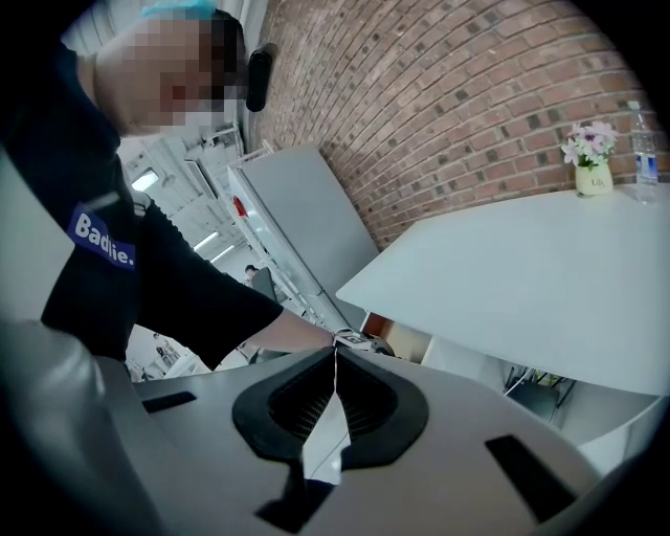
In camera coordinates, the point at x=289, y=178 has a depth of 79.3 centimetres.
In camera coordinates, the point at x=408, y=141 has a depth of 54.2 centimetres.
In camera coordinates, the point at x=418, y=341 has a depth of 46.6 centimetres.
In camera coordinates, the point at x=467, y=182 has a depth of 47.4 centimetres.
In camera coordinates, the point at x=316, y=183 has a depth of 86.9 centimetres.
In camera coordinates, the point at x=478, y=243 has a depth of 33.3 centimetres.
